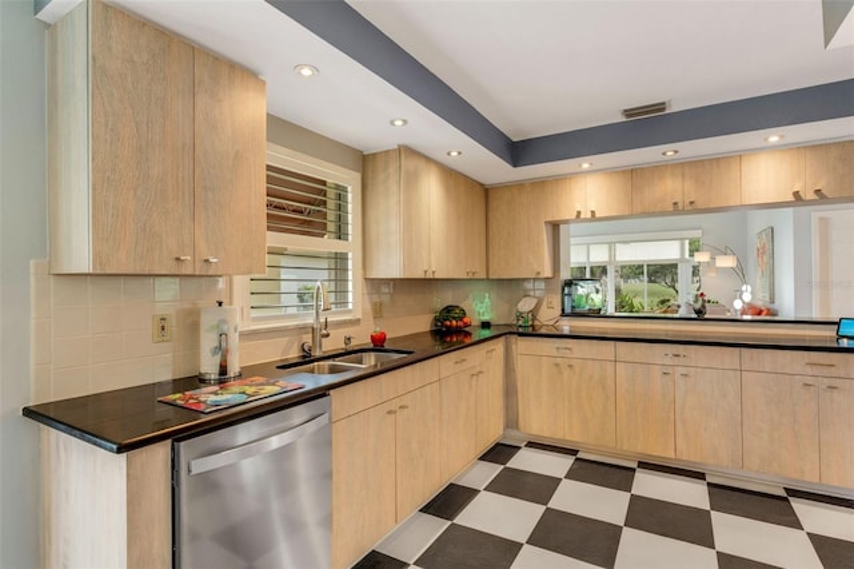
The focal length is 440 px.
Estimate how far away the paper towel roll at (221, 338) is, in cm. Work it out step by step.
Endpoints: (218, 305), (218, 382)
Real size ≈ 33.3 cm
Apparent size = 382 - 305 = 77 px
Depth = focal length × real size / apparent size = 440 × 33.3 / 77 = 190.3 cm
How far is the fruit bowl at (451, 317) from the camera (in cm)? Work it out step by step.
Endpoints: (432, 320), (471, 320)
Real size ≈ 32.8 cm
Apparent size = 471 - 432 = 39 px
Depth = focal length × real size / apparent size = 440 × 32.8 / 39 = 370.1 cm
